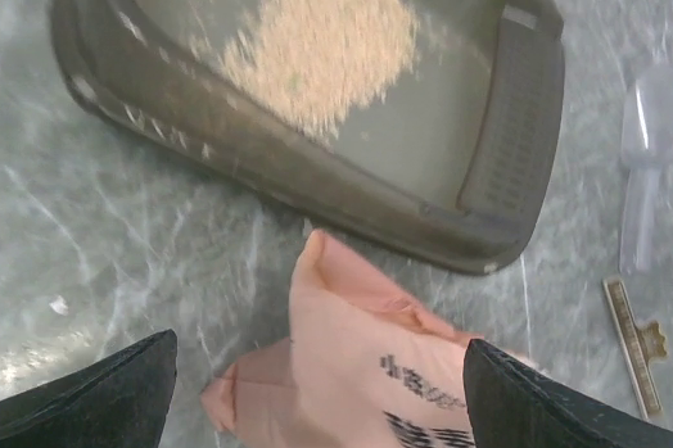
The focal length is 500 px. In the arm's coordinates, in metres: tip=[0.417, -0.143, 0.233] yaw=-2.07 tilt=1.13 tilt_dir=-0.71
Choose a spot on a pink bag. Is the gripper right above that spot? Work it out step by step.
Pink bag: pixel (353, 403)
Where the gripper would land: (204, 370)
Gap right in the picture: about 0.032 m
Gap up in the picture: about -0.018 m
Picture right, in the arm's axes = (cos(yaw), sin(yaw)) = (cos(-2.07), sin(-2.07)) = (-0.479, -0.878)
Picture up, in the arm's axes = (-sin(yaw), cos(yaw)) = (0.878, -0.479)
Move = gap right * picture right + gap up * picture up = 0.032 * (-0.479, -0.878) + (-0.018) * (0.878, -0.479) = (-0.031, -0.019) m
New position = tip + move = (0.417, -0.143) + (-0.031, -0.019) = (0.386, -0.162) m
Length of the move = sqrt((-0.031)^2 + (-0.019)^2) = 0.036 m
Lined up (within 0.02 m)? 0.036 >= 0.02, so no
